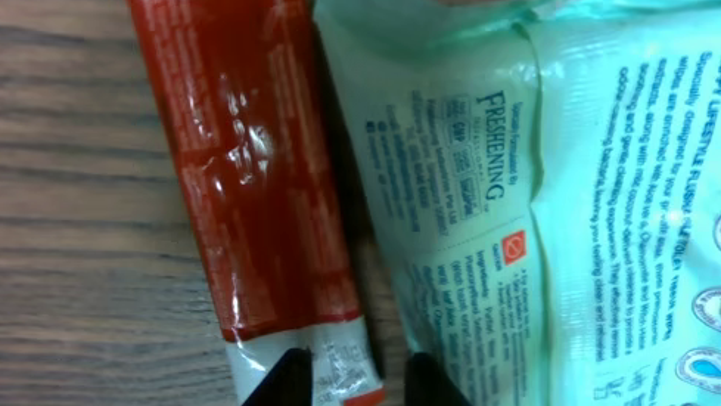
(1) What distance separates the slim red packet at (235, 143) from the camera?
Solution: 0.087 m
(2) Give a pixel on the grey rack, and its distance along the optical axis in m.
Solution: no grey rack visible
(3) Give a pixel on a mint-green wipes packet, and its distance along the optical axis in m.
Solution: (589, 203), 0.084 m
